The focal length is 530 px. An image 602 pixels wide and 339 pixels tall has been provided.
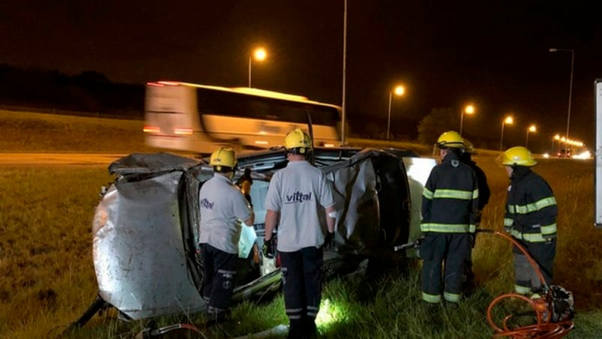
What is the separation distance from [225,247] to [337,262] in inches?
46.2

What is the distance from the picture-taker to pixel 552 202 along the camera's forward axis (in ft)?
15.0

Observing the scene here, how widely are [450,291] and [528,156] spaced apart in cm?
139

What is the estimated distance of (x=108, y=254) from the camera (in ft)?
15.5

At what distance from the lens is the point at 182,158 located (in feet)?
17.0

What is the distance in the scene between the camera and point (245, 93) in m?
20.1

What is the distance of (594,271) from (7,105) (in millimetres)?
58306

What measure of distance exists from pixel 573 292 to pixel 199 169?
405 centimetres

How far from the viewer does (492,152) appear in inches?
1902

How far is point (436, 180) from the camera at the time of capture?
471 cm

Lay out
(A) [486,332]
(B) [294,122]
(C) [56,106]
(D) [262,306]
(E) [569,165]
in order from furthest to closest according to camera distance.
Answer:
(C) [56,106] > (E) [569,165] > (B) [294,122] > (D) [262,306] > (A) [486,332]

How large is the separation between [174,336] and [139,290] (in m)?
0.54

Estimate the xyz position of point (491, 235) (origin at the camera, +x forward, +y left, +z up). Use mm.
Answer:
(7445, -2692, -938)

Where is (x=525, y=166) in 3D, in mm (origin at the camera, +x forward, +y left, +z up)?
(4719, -2015, 30)

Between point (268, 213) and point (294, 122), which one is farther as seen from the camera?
point (294, 122)

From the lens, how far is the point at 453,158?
4.72m

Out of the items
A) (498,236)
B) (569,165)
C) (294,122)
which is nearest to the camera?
(498,236)

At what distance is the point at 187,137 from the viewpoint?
17594 millimetres

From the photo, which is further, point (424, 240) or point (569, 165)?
point (569, 165)

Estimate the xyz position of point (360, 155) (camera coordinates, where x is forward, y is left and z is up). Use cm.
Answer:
(517, -59, 14)

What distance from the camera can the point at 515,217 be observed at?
4809 millimetres

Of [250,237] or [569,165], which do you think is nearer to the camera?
[250,237]

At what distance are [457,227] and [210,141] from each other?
14323 millimetres
